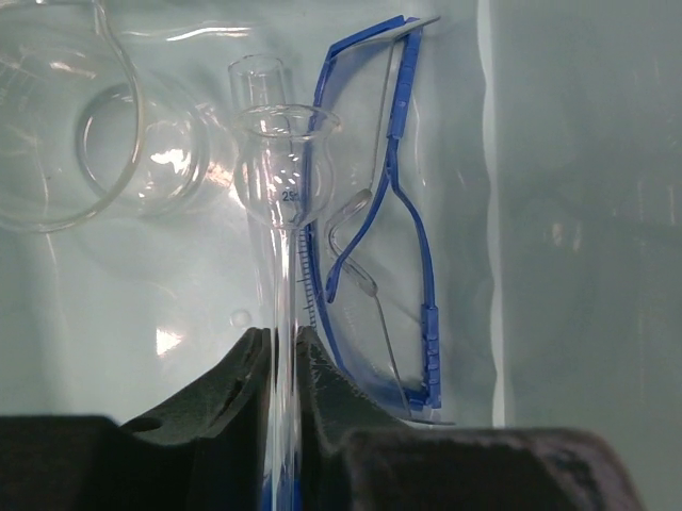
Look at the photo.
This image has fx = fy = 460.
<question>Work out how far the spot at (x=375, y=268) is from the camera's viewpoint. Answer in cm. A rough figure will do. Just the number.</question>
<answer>18</answer>
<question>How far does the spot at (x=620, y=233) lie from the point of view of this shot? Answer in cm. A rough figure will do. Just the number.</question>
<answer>19</answer>
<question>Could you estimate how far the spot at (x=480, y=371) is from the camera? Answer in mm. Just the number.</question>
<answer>195</answer>
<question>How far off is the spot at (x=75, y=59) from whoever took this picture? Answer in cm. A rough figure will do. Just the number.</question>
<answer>16</answer>
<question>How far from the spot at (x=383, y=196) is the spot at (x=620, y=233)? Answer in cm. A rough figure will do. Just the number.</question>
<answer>10</answer>
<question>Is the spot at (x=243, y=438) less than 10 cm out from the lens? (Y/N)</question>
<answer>Y.</answer>
